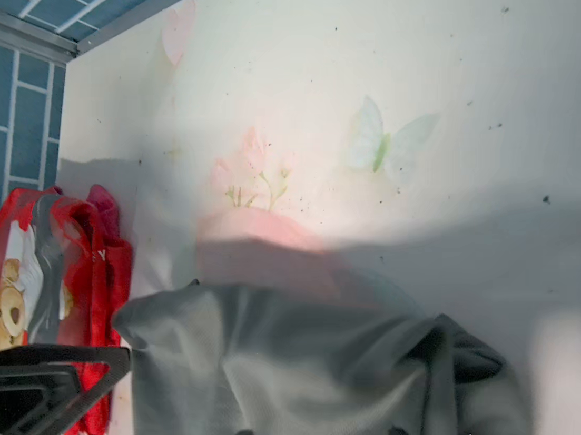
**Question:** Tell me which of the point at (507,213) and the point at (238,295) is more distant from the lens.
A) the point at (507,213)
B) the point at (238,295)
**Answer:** B

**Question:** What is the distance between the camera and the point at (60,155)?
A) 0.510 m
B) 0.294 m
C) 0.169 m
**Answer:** A

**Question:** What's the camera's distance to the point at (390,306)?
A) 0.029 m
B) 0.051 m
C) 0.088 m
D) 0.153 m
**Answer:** D

